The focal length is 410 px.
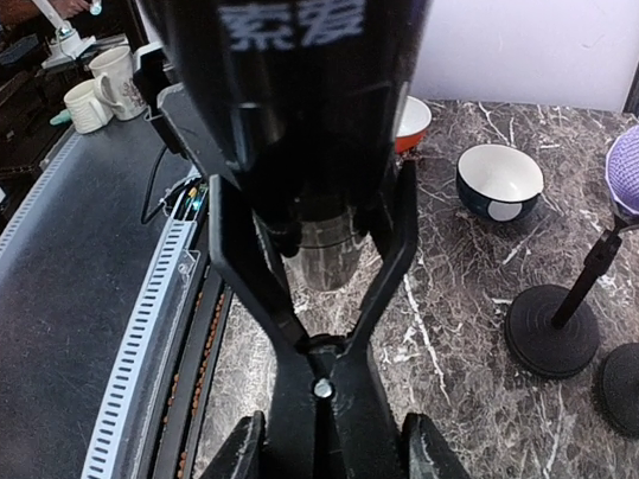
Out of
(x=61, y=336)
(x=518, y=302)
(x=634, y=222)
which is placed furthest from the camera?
(x=61, y=336)

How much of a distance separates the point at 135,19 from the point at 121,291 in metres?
0.529

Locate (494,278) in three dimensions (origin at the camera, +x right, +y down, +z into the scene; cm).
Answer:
(20.4, 4.6, 44.3)

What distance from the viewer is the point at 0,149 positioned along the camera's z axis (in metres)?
2.398

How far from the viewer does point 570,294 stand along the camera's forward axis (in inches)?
12.98

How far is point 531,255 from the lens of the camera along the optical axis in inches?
17.92

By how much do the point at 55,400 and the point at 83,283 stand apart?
0.169m

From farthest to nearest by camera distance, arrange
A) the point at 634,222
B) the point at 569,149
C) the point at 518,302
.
the point at 569,149 > the point at 518,302 > the point at 634,222

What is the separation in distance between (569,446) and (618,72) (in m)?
0.729

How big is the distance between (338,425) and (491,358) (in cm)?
35.0

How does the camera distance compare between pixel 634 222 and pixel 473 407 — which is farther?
pixel 473 407

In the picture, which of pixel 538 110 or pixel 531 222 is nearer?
pixel 531 222

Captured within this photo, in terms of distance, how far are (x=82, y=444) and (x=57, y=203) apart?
44.6 cm

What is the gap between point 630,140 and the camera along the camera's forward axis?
0.159m

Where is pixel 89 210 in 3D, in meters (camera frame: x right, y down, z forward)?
(-0.380, -0.046, 0.598)

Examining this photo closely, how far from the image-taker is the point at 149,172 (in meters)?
0.641

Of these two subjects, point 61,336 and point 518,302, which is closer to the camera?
point 518,302

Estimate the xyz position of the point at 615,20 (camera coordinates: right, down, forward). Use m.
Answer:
(0.560, -0.413, 0.547)

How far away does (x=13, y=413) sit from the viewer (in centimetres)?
37.8

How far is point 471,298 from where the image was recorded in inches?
16.98

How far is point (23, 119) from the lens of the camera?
2.662m

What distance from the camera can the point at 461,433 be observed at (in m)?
0.338

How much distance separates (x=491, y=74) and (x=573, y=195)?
1.019 feet
